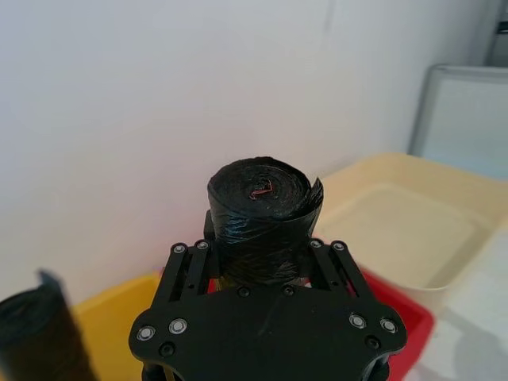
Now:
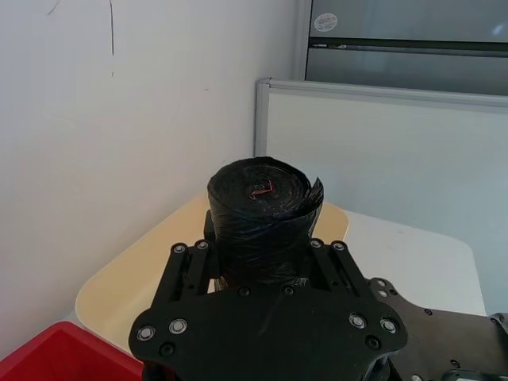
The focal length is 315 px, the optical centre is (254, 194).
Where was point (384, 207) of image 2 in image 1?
out of view
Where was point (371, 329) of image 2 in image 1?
on the gripper
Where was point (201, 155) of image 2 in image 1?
[368, 129]
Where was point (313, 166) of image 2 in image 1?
[479, 156]
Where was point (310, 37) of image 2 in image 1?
[500, 22]
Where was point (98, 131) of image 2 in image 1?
[304, 92]
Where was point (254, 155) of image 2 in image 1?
[413, 140]
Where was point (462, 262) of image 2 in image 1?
out of view
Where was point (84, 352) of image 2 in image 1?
hidden
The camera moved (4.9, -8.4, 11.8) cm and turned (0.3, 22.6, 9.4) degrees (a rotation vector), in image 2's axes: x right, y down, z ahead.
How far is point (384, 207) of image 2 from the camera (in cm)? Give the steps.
Match in image 1: out of view, so can't triangulate
Depth ≈ 78.3 cm
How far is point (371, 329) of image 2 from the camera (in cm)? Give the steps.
Match in image 1: it moves with the camera, so can't triangulate
Depth ≈ 9.9 cm
